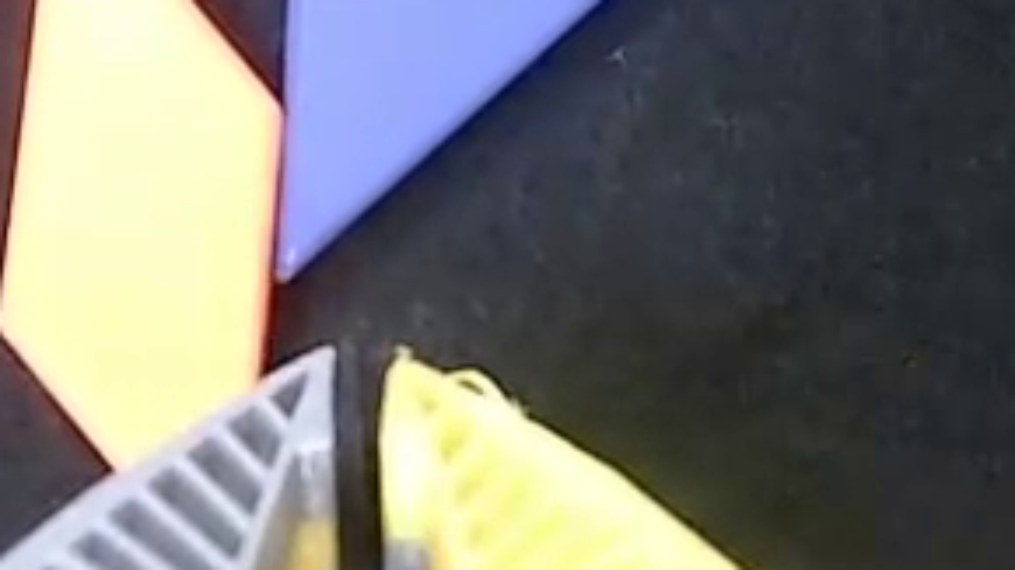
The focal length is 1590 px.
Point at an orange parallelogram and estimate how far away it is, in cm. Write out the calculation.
Location: (138, 267)
Opposite edges: (20, 152), (274, 183)
Size in the image = √((274 - 20)² + (183 - 152)²) = 256 px
Real size ≈ 2.6 cm
Depth = focal length · real size / size in the image = 1590 · 2.6 / 256 = 16.1 cm
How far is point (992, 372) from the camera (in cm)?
17.4
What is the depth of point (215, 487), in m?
0.114
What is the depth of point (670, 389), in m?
0.169
